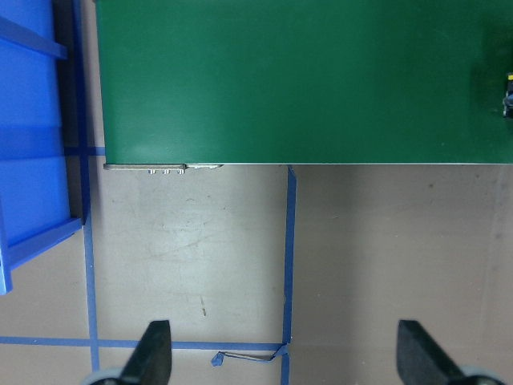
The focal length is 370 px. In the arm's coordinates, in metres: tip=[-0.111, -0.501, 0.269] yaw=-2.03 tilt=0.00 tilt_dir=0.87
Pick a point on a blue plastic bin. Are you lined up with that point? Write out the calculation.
Blue plastic bin: pixel (36, 220)
Where the gripper would land: (272, 216)
Offset right in the picture ~ -0.233 m
Offset up in the picture ~ 0.013 m
Picture right, in the arm's axes = (cos(yaw), sin(yaw)) = (cos(-2.03), sin(-2.03)) = (-0.443, -0.896)
Picture up, in the arm's axes = (-sin(yaw), cos(yaw)) = (0.896, -0.443)
Move = offset right * picture right + offset up * picture up = -0.233 * (-0.443, -0.896) + 0.013 * (0.896, -0.443) = (0.115, 0.203) m
Target = tip + move = (-0.111, -0.501) + (0.115, 0.203) = (0.004, -0.298) m
Length of the move = sqrt(0.115**2 + 0.203**2) = 0.233 m
Lined up (within 0.02 m)? 0.233 >= 0.02, so no
